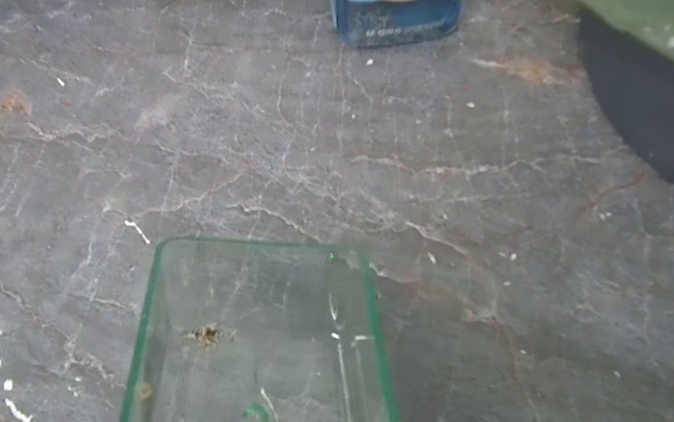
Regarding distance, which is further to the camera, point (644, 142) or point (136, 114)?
point (136, 114)

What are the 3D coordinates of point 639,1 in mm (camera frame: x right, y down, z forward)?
(62, -41, 120)

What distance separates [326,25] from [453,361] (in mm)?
148

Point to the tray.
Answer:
[253,343]

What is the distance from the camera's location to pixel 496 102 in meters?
0.234

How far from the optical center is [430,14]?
22.9 centimetres

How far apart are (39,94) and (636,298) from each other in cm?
26.0

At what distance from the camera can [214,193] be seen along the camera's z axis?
221 millimetres

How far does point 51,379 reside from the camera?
192 millimetres

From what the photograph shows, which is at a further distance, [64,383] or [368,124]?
[368,124]

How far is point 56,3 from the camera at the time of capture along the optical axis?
0.266m

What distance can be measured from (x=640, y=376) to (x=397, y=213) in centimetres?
8.9

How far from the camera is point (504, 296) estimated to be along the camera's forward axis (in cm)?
20.3

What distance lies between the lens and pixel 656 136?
0.690ft

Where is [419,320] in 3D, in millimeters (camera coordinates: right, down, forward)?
(27, 35, 200)

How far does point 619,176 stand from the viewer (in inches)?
8.65

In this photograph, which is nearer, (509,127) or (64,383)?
(64,383)

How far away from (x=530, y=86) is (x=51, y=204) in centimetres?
20.9
